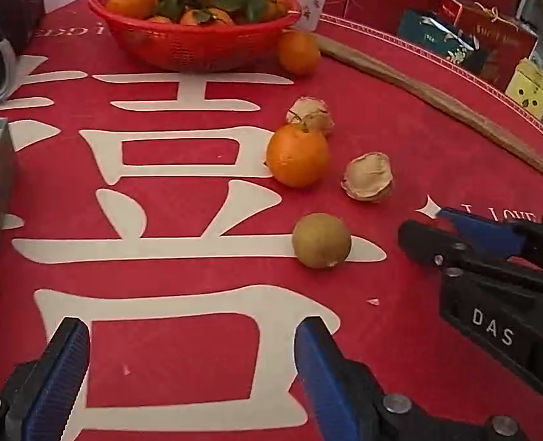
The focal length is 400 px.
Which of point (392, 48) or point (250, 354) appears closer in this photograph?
point (250, 354)

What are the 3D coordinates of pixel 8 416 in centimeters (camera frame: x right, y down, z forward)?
(-5.1, 4.1, 6.0)

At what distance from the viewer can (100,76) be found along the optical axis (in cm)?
26.5

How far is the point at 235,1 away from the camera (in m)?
0.259

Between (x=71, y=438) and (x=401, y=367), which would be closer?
(x=71, y=438)

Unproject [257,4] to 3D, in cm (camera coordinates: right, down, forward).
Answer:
(-0.4, -16.2, 27.0)

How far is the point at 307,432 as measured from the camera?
0.461 ft

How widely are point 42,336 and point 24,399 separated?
8.4 cm

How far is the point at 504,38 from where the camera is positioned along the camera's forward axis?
1.276 metres

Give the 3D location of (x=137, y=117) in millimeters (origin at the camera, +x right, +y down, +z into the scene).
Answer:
(-85, -67, 240)

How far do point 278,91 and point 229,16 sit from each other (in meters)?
0.067

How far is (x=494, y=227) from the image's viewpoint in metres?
0.199

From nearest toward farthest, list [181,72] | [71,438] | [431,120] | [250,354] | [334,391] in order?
[334,391]
[71,438]
[250,354]
[181,72]
[431,120]

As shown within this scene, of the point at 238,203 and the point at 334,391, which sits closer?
the point at 334,391

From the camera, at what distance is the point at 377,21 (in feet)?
4.313

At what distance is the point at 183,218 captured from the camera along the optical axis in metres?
0.194

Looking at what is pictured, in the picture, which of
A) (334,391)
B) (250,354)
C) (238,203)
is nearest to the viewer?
(334,391)

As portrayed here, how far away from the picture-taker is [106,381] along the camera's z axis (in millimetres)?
135

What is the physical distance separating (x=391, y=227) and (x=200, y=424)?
0.146 metres

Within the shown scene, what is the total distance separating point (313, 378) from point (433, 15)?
4.818 feet

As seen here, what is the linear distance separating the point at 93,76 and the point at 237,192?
0.155 meters

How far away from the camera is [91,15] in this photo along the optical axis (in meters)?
0.341

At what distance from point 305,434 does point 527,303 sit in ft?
0.318
